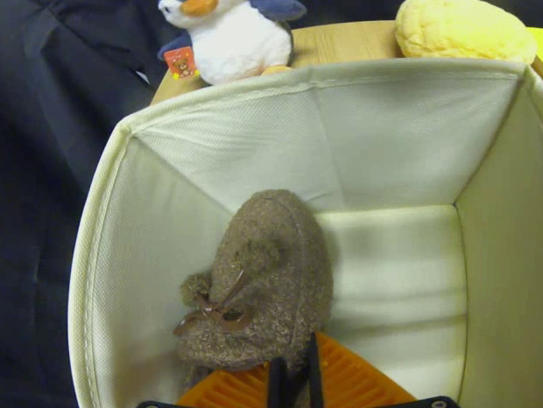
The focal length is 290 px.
1. depth from camera for the shoe seen at (259,280)
A. 3.3 in B. 5.4 in
B
2. I need the depth offset of the plush penguin seen at (224,25) relative to pixel (526,217), please.
A. 6.6 in B. 11.2 in
A
3. Give me the depth of the box seen at (539,262).
A. 5.4 in B. 3.3 in C. 15.0 in D. 9.0 in
B
4. Where along the depth axis is pixel (461,261), counting from the camera?
A. 7.6 in B. 13.1 in
A
5. Depth reading at pixel (222,169)?
A. 2.1 in B. 3.7 in C. 6.5 in
C
6. I need to know: is pixel (219,367) nearer the camera than pixel (173,281) is?
A. Yes B. No
A
7. Give me the depth of pixel (104,196).
A. 9.6 in B. 4.5 in C. 6.6 in
B
